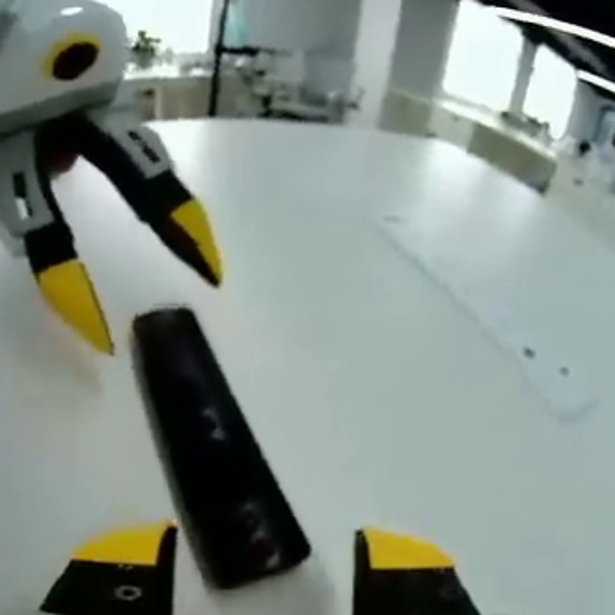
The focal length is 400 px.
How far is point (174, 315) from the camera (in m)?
0.222
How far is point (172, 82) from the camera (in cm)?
173.2
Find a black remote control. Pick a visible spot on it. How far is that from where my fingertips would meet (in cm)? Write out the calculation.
Where the fingertips would meet: pixel (292, 497), depth ≈ 12.8 cm
Black remote control: pixel (246, 537), depth ≈ 13.4 cm
Ahead = object depth - fingertip depth = 13.4 - 12.8 = 0.6 cm
Right of the fingertips ≈ -1.6 cm
Down from the fingertips ≈ 2.0 cm
Straight-line distance = √(ahead² + right² + down²) = √(0.6² + (-1.6)² + 2.0²) = 2.6 cm
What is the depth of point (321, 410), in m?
0.198
